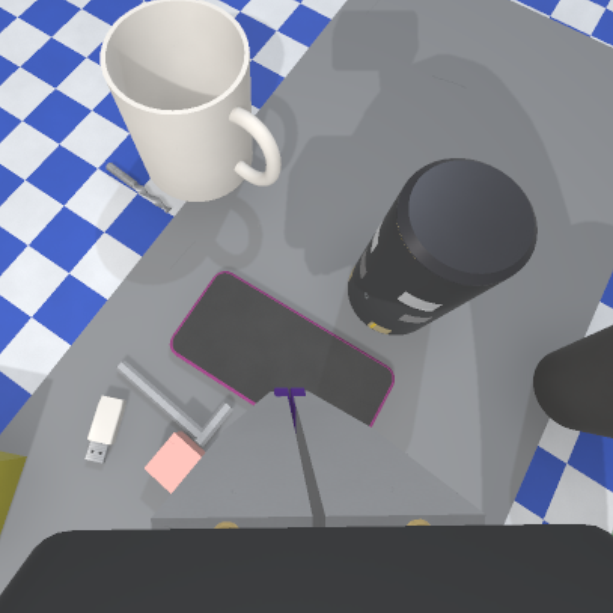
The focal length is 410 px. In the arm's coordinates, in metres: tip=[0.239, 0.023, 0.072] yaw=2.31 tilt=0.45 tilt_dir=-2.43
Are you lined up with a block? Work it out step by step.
Block: at (175, 460)
Spot straight below the gripper: (278, 408)
Gap right in the image ≈ -0.063 m
Gap up in the image ≈ -0.029 m
Image right, in the arm's axes = (cos(yaw), sin(yaw)) = (cos(2.31), sin(2.31)) = (-0.674, 0.739)
Image up, in the arm's axes = (-sin(yaw), cos(yaw)) = (-0.739, -0.674)
Move = gap right × image right + gap up × image up = -0.063 × (-0.674, 0.739) + (-0.029) × (-0.739, -0.674) = (0.064, -0.027) m
New position = tip + move = (0.239, 0.023) + (0.064, -0.027) = (0.303, -0.004) m
Distance to move = √(0.064² + (-0.027)²) = 0.069 m
Lined up (within 0.02 m)? 0.069 ≥ 0.02, so no
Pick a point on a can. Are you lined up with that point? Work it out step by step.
Can: at (442, 246)
Spot straight below the gripper: (278, 408)
Gap right in the image ≈ 0.069 m
Gap up in the image ≈ 0.067 m
Image right, in the arm's axes = (cos(yaw), sin(yaw)) = (cos(2.31), sin(2.31)) = (-0.674, 0.739)
Image up, in the arm's axes = (-sin(yaw), cos(yaw)) = (-0.739, -0.674)
Move = gap right × image right + gap up × image up = 0.069 × (-0.674, 0.739) + 0.067 × (-0.739, -0.674) = (-0.096, 0.006) m
New position = tip + move = (0.239, 0.023) + (-0.096, 0.006) = (0.143, 0.029) m
Distance to move = √((-0.096)² + 0.006²) = 0.096 m
Lined up (within 0.02 m)? 0.096 ≥ 0.02, so no
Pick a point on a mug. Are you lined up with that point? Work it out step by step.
Mug: at (184, 74)
Spot straight below the gripper: (278, 408)
Gap right in the image ≈ -0.069 m
Gap up in the image ≈ 0.242 m
Image right, in the arm's axes = (cos(yaw), sin(yaw)) = (cos(2.31), sin(2.31)) = (-0.674, 0.739)
Image up, in the arm's axes = (-sin(yaw), cos(yaw)) = (-0.739, -0.674)
Move = gap right × image right + gap up × image up = -0.069 × (-0.674, 0.739) + 0.242 × (-0.739, -0.674) = (-0.132, -0.214) m
New position = tip + move = (0.239, 0.023) + (-0.132, -0.214) = (0.107, -0.191) m
Distance to move = √((-0.132)² + (-0.214)²) = 0.251 m
Lined up (within 0.02 m)? 0.251 ≥ 0.02, so no
